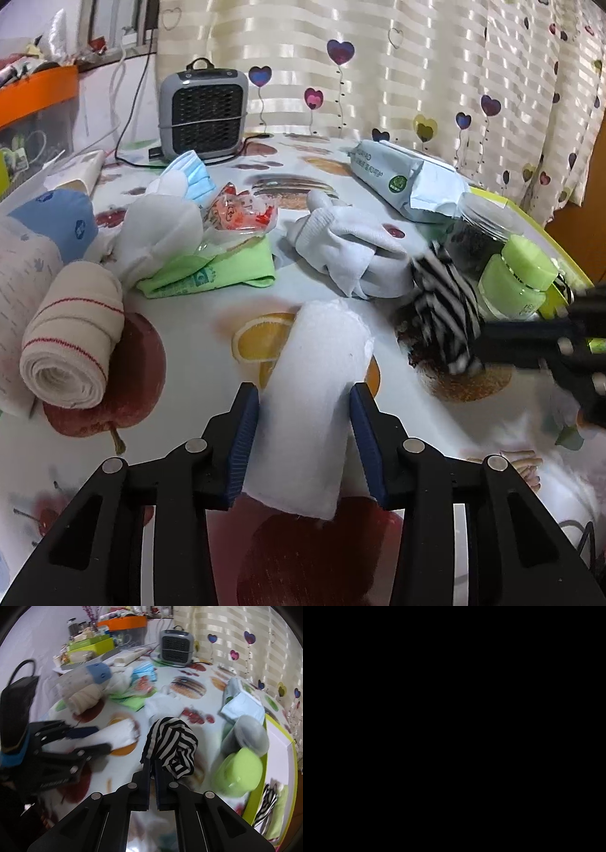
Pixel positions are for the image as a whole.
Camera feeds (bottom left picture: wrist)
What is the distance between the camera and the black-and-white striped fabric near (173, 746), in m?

The black-and-white striped fabric near (173, 746) sits about 0.132 m away.

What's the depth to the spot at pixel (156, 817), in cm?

Its depth is about 11.8 cm.

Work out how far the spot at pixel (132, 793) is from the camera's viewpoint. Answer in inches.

The depth is 2.9 in.

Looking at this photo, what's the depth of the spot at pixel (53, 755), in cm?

Around 9.5 cm.

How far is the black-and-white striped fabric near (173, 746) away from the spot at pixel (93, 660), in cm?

I'd say 27.4 cm.

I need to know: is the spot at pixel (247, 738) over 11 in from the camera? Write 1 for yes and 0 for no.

0

